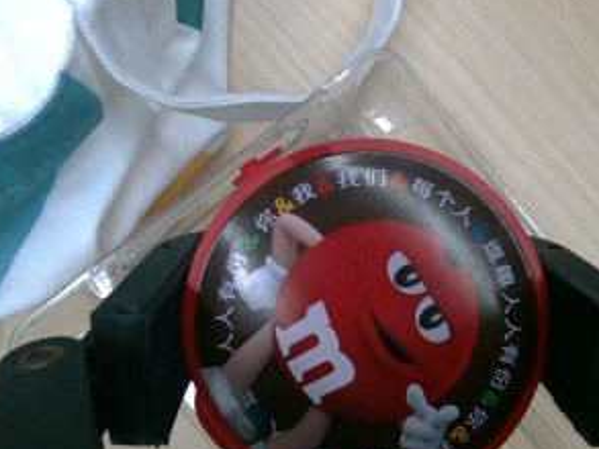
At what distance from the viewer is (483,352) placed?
7.4 cm

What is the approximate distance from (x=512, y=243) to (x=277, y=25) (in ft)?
0.634

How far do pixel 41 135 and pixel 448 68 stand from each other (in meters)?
0.193

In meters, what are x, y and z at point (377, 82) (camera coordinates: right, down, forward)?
(0.040, -0.073, 0.230)

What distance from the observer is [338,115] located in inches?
8.93

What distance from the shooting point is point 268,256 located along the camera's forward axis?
7.6cm

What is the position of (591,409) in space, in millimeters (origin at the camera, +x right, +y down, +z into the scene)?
(46, 29, 67)

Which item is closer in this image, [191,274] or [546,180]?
[191,274]

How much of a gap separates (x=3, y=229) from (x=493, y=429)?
15.6 cm

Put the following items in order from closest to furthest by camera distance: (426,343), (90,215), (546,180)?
1. (426,343)
2. (90,215)
3. (546,180)

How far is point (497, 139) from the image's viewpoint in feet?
0.758

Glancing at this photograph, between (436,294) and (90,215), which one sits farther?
(90,215)

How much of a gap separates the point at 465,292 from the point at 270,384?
1.44 inches

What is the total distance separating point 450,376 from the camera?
0.074m

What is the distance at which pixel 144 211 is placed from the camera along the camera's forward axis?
0.184 m

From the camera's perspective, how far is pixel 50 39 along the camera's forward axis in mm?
220

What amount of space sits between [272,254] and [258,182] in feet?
0.041

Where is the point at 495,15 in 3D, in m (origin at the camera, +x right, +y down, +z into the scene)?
(0.106, -0.113, 0.237)

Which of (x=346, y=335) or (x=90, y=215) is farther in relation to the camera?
(x=90, y=215)

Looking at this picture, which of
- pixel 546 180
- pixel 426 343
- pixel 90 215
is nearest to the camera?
pixel 426 343

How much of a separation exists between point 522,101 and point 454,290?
200mm

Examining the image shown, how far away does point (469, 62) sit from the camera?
234mm

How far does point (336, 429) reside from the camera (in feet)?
0.245
